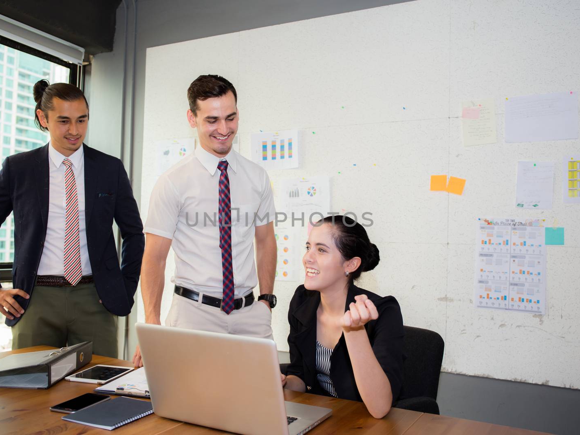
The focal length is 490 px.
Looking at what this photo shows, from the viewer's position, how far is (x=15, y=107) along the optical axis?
3.31m

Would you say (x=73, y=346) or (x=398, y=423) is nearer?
(x=398, y=423)

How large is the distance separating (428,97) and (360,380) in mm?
1807

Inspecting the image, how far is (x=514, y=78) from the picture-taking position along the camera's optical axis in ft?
8.10

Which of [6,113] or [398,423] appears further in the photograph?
[6,113]

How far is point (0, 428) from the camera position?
3.64 ft

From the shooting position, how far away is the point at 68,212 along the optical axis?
2.24 m

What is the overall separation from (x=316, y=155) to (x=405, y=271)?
856 mm

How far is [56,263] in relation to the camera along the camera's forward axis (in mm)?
2193

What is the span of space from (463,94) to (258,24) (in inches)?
54.6

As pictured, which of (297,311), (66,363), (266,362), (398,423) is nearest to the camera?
(266,362)

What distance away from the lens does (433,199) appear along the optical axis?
2616 mm

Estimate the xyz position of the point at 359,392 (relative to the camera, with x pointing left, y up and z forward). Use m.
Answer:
(-0.21, -0.52, 1.45)

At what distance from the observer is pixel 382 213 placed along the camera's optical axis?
274cm

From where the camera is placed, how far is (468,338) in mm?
2518

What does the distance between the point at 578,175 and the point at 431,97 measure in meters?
0.81

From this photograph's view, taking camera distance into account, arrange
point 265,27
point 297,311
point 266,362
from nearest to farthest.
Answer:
1. point 266,362
2. point 297,311
3. point 265,27

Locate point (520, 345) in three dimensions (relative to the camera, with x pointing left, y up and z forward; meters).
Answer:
(-1.13, -0.62, 2.41)

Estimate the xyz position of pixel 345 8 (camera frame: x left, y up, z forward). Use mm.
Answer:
(-329, 1233, 2878)

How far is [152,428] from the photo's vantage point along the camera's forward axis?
115cm

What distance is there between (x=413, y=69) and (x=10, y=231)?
2.84 metres

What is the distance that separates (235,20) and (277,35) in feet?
1.20

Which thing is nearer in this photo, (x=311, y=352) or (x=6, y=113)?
(x=311, y=352)
